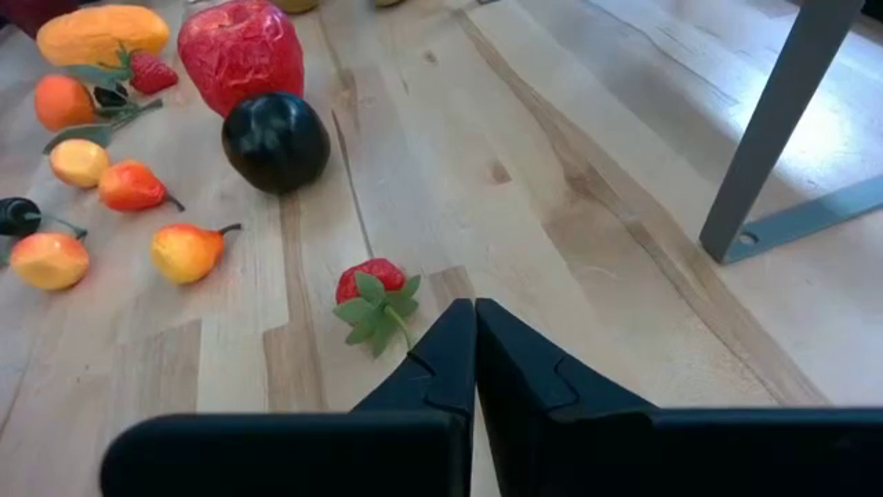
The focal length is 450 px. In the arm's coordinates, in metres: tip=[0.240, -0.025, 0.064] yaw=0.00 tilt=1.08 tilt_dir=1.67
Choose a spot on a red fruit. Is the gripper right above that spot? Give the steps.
Red fruit: at (155, 76)
Where the gripper would land: (506, 428)
Error right in the image: about -0.257 m
Error up in the image: about 0.287 m
Image right, in the arm's axes = (cos(yaw), sin(yaw)) = (cos(0.00), sin(0.00)) = (1.000, 0.000)
Image up, in the arm's axes = (-sin(yaw), cos(yaw)) = (0.000, 1.000)
Move = error right * image right + error up * image up = -0.257 * (1.000, 0.000) + 0.287 * (0.000, 1.000) = (-0.257, 0.287) m
Goal = tip + move = (0.240, -0.025) + (-0.257, 0.287) = (-0.017, 0.262) m
Length of the move = sqrt((-0.257)^2 + 0.287^2) = 0.385 m
Lined up (within 0.02 m)? 0.385 >= 0.02, so no
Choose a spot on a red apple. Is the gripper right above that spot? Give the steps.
Red apple: at (240, 53)
Where the gripper would land: (506, 428)
Error right in the image: about -0.133 m
Error up in the image: about 0.204 m
Image right, in the arm's axes = (cos(yaw), sin(yaw)) = (cos(0.00), sin(0.00)) = (1.000, 0.000)
Image up, in the arm's axes = (-sin(yaw), cos(yaw)) = (0.000, 1.000)
Move = error right * image right + error up * image up = -0.133 * (1.000, 0.000) + 0.204 * (0.000, 1.000) = (-0.133, 0.204) m
Goal = tip + move = (0.240, -0.025) + (-0.133, 0.204) = (0.107, 0.179) m
Length of the move = sqrt((-0.133)^2 + 0.204^2) = 0.244 m
Lined up (within 0.02 m)? 0.244 >= 0.02, so no
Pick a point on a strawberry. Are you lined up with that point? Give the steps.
Strawberry: at (375, 290)
Where the gripper would land: (506, 428)
Error right in the image: about -0.046 m
Error up in the image: about 0.047 m
Image right, in the arm's axes = (cos(yaw), sin(yaw)) = (cos(0.00), sin(0.00)) = (1.000, 0.000)
Image up, in the arm's axes = (-sin(yaw), cos(yaw)) = (0.000, 1.000)
Move = error right * image right + error up * image up = -0.046 * (1.000, 0.000) + 0.047 * (0.000, 1.000) = (-0.046, 0.047) m
Goal = tip + move = (0.240, -0.025) + (-0.046, 0.047) = (0.194, 0.022) m
Length of the move = sqrt((-0.046)^2 + 0.047^2) = 0.066 m
Lined up (within 0.02 m)? 0.066 >= 0.02, so no
